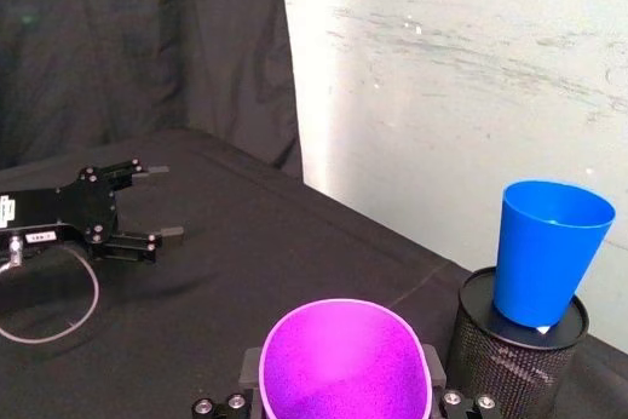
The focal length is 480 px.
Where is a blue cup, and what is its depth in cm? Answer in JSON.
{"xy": [554, 225], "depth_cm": 26.4}
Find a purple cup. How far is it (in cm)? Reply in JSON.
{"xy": [345, 373], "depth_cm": 17.4}
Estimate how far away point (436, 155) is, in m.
0.85
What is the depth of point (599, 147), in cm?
62.6
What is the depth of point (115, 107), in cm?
83.3
